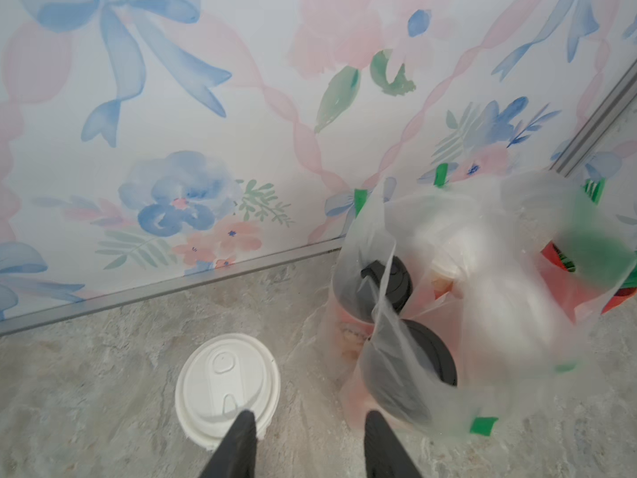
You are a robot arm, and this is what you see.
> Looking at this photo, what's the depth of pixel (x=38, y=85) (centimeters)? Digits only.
28.1
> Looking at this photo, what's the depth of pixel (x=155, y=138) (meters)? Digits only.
0.353
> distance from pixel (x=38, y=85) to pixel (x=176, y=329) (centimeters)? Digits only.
31.9
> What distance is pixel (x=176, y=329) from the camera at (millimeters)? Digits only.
453
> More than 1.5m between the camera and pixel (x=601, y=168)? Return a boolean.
false
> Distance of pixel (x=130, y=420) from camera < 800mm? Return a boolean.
true
